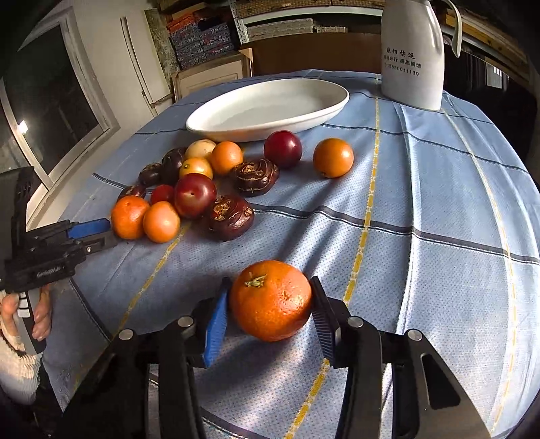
Question: Please verify whether the lens is less than 20 centimetres from point x=236, y=100. Write 1 for yes and 0 for no.
Answer: 0

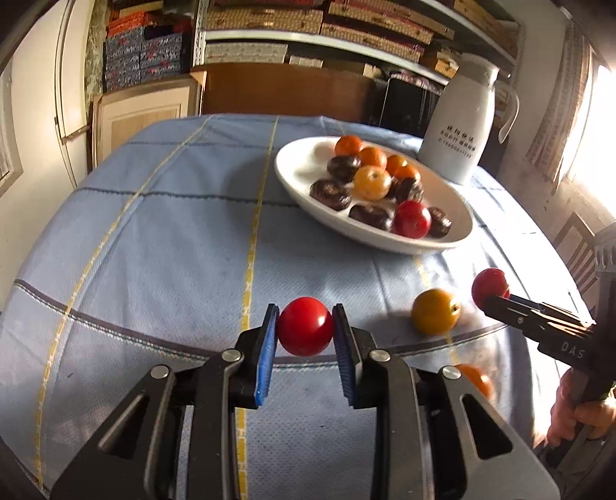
Question: Please verify whether the lens is less than 9.2 centimetres from point x=277, y=267. Write 1 for yes and 0 for no.
Answer: 0

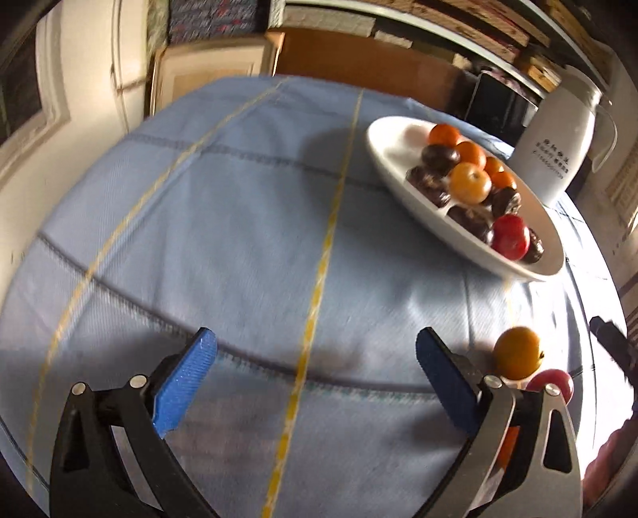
Question: Please verify whether the lens is less than 14 centimetres from point x=197, y=384. Write 1 for yes and 0 for no.
Answer: 1

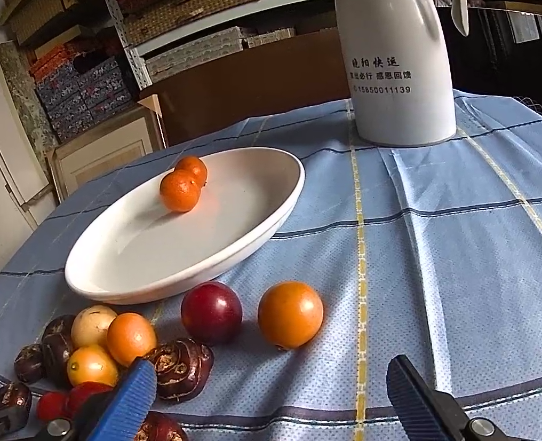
Question: Please verify whether the lens is less than 10 centimetres from point x=415, y=323. Write 1 for yes and 0 for no.
Answer: 0

